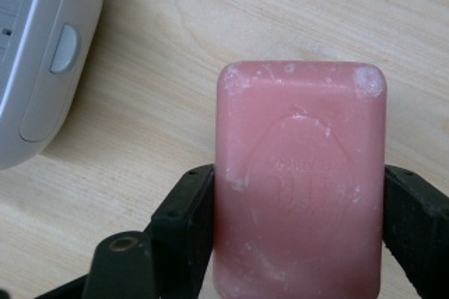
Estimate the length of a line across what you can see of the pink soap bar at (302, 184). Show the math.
Real size ≈ 4.6 cm
Opposite edges: (216, 183), (383, 186)
Size in pixels = √((383 − 216)² + (186 − 183)²) = 167 px
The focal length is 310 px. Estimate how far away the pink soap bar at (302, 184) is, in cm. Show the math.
Depth = focal length × real size ÷ size in pixels = 310 × 4.6 ÷ 167 = 8.5 cm
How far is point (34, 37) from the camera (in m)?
0.11
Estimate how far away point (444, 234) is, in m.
0.07
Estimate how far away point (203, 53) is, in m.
0.17
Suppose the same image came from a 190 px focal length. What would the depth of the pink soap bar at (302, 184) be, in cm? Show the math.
Depth = focal length × real size ÷ size in pixels = 190 × 4.6 ÷ 167 = 5.2 cm
